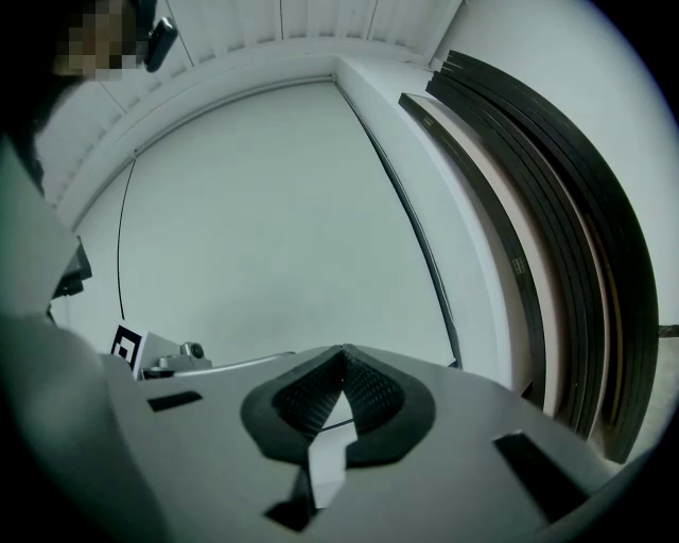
distance camera to the spot at (379,317) (centimetres): 68.6
camera-to-spot at (321,126) distance (centimetres): 76.4
closest to lens, the spot at (275,313) or the spot at (329,196): spot at (275,313)
camera-to-spot at (449,287) distance (centimetres): 68.7
measured depth of the spot at (305,322) (centimetres): 62.8
est. distance the spot at (275,313) to the spot at (379,317) (centimetres): 44.4
depth to the spot at (259,268) (centimetres): 62.1
